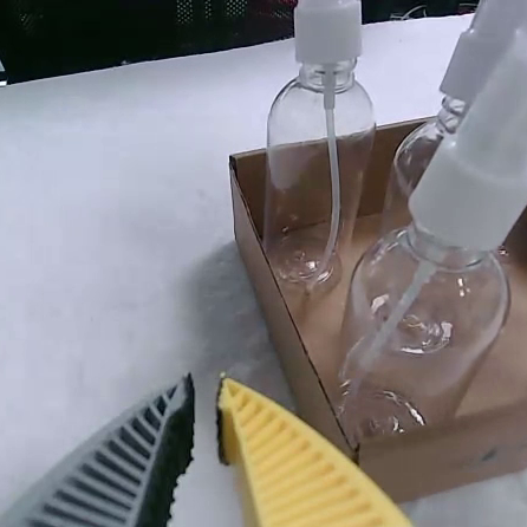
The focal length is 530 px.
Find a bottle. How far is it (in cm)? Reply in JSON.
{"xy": [320, 123], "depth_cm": 20.7}
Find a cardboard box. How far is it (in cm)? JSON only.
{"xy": [514, 422], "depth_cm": 17.3}
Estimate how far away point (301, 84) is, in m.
0.204
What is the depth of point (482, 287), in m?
0.149
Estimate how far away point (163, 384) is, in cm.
24.5
